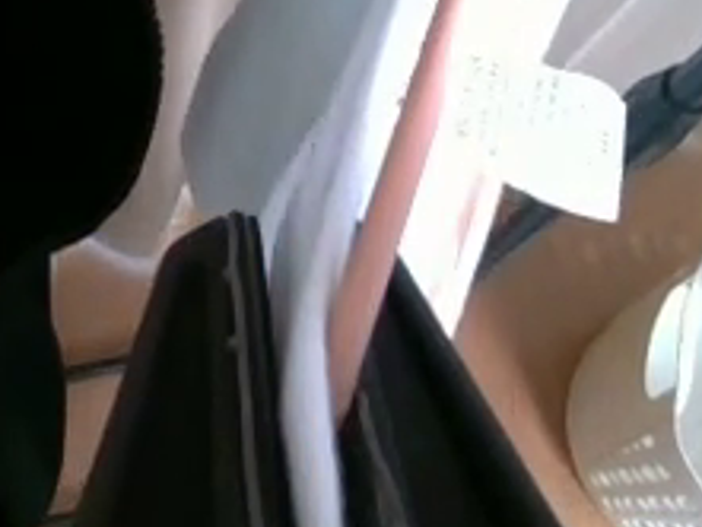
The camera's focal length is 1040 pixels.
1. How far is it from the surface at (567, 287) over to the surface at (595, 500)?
267 millimetres
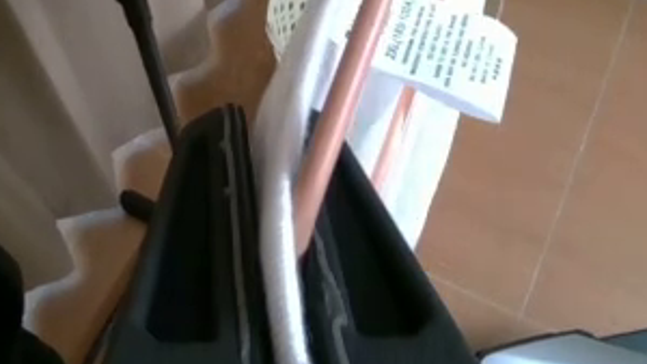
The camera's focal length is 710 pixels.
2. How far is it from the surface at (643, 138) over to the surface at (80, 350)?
1178 millimetres
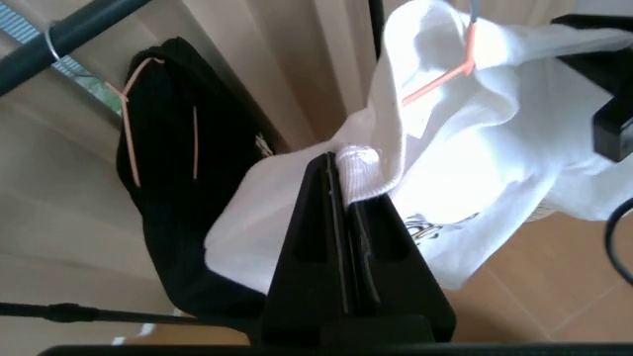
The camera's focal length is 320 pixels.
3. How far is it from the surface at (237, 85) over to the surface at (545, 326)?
1205 millimetres
